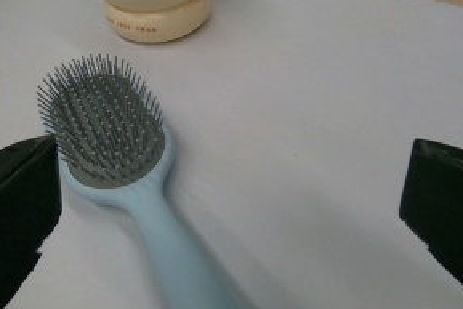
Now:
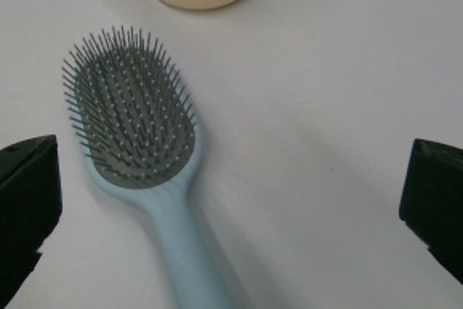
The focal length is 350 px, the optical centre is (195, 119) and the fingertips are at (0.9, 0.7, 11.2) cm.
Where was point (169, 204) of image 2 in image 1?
[146, 197]
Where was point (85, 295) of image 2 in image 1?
[70, 300]
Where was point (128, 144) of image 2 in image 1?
[103, 149]
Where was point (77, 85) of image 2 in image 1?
[52, 107]
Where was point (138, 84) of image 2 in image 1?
[110, 99]
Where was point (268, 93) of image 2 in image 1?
[231, 100]
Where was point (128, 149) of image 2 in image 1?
[103, 153]
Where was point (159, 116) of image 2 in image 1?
[130, 123]
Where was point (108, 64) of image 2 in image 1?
[80, 87]
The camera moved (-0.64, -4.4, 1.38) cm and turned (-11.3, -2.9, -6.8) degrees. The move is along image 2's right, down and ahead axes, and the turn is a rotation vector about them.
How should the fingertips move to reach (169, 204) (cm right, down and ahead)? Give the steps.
In image 1: (146, 197)
Lens distortion: small
Corrected for the turn = (146, 197) rotated by (11.3, 2.9, 6.8) degrees = (160, 122)
Parallax in y = 122 - 204 = -82 px
Pixels from centre = 122 - 119 = 3 px
Depth = (focal length * move down - pixels from centre * move ahead) / parallax = (350 * (-4.4) - 3 * 1.38) / (-82) = (-1540 - 4.14) / (-82) = -1544.14 / (-82) = 18.8 cm
Right of the camera = (x - centre x) * depth / focal length = (169 - 195) * 18.8 / 350 = -1.4 cm
Down from the camera = (y - centre y) * depth / focal length = (204 - 119) * 18.8 / 350 = 4.6 cm
From the fingertips = (right, down, depth) - fingertips = (-1.4, 4.6, 18.8) - (0.9, 0.7, 11.2) = (-2.3, 3.9, 7.6) cm
Between the fingers? no
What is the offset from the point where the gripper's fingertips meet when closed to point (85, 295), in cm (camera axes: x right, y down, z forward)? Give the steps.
In image 1: (70, 300)
Lens distortion: small
Corrected for the turn = (70, 300) rotated by (11.3, 2.9, 6.8) degrees = (83, 204)
Parallax in y = 204 - 295 = -91 px
Pixels from centre = 204 - 119 = 85 px
Depth = (focal length * move down - pixels from centre * move ahead) / parallax = (350 * (-4.4) - 85 * 1.38) / (-91) = (-1540 - 117.3) / (-91) = -1657.3 / (-91) = 18.2 cm
Right of the camera = (x - centre x) * depth / focal length = (85 - 195) * 18.2 / 350 = -5.7 cm
Down from the camera = (y - centre y) * depth / focal length = (295 - 119) * 18.2 / 350 = 9.2 cm
From the fingertips = (right, down, depth) - fingertips = (-5.7, 9.2, 18.2) - (0.9, 0.7, 11.2) = (-6.6, 8.5, 7.0) cm
Between the fingers? no
